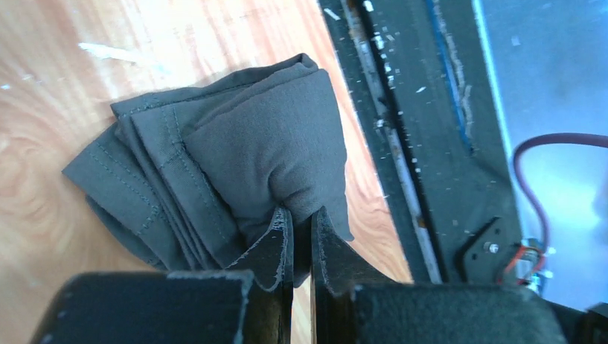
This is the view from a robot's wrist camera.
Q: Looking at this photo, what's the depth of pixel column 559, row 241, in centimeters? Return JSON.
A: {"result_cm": 38.1}
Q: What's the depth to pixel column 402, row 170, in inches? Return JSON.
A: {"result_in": 9.8}
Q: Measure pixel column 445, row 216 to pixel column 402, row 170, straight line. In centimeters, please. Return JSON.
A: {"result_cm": 5.6}
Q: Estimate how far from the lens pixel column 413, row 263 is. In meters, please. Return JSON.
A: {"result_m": 0.249}
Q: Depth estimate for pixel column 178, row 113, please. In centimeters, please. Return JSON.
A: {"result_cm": 13.7}
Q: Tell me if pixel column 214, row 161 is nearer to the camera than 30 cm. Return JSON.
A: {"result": true}
